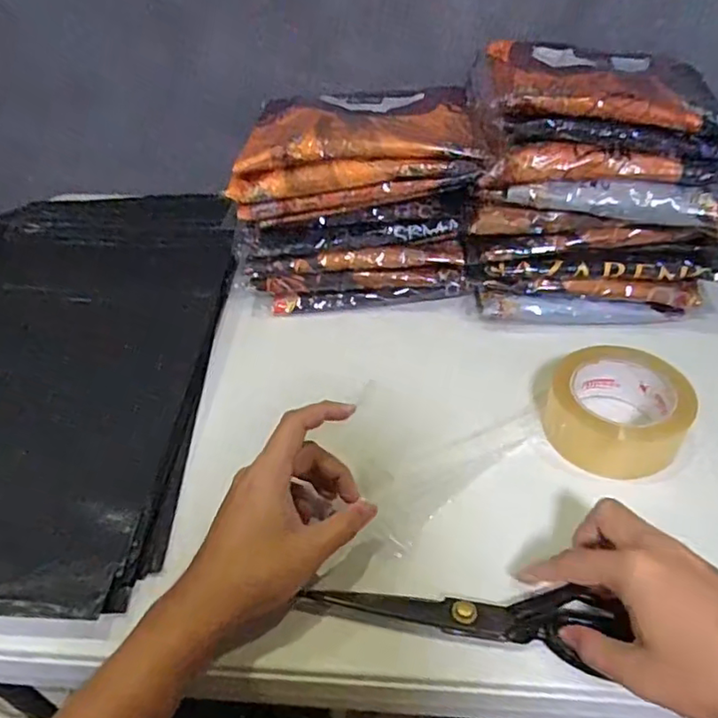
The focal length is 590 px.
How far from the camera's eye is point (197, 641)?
13.77 inches

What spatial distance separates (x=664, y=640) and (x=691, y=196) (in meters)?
0.391

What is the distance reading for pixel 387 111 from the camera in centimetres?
63.2

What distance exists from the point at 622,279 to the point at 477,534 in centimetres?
31.2

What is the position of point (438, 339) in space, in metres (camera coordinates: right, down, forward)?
(0.087, -0.022, 0.649)

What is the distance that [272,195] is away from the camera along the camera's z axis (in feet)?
1.881

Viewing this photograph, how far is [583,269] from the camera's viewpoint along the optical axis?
59.5 cm

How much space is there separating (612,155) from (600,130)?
2.4 centimetres

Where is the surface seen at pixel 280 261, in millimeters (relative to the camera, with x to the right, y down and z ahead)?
(-82, -103, 624)

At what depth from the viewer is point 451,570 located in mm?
430

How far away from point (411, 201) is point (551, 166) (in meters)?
0.134

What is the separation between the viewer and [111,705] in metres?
0.330

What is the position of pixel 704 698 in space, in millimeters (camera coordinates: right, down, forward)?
(175, 173, 301)

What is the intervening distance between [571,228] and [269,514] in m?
0.400

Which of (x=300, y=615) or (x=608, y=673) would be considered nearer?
(x=608, y=673)

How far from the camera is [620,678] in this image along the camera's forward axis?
324mm

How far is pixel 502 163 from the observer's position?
55.0 cm

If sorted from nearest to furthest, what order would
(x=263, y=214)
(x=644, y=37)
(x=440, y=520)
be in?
1. (x=440, y=520)
2. (x=263, y=214)
3. (x=644, y=37)

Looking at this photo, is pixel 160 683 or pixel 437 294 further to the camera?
pixel 437 294

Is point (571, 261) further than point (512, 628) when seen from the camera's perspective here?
Yes

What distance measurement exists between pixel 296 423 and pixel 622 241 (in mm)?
377

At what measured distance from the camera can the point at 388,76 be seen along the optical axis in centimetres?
68.5

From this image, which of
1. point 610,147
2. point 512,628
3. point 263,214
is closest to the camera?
point 512,628
